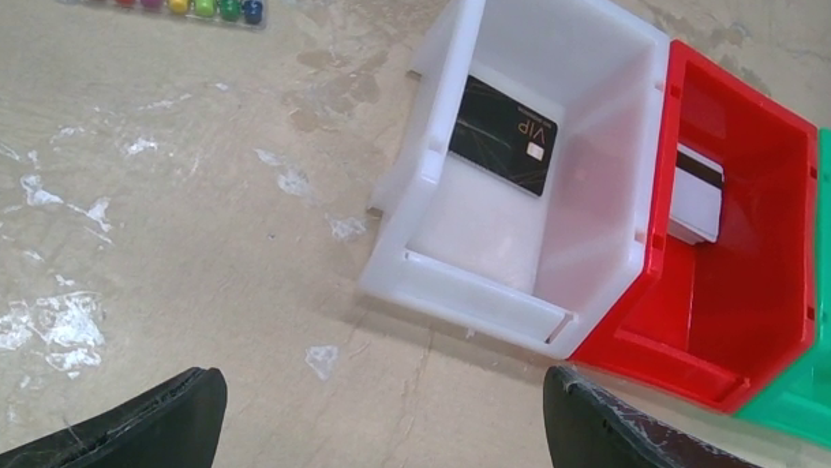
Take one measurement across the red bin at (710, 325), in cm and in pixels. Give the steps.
Actual size ≈ 18.2 cm
Opposite edges: (677, 395), (772, 100)
Apparent size = sqrt((772 - 677)^2 + (395 - 100)^2) = 310 px
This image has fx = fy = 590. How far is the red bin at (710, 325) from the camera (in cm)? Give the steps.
Distance = focal length * actual size / apparent size = 590 * 18.2 / 310 = 34.6 cm
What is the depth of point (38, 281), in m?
0.249
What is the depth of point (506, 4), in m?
0.310
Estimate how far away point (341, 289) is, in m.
0.301
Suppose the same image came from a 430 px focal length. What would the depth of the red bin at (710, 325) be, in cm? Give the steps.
Distance = focal length * actual size / apparent size = 430 * 18.2 / 310 = 25.2 cm
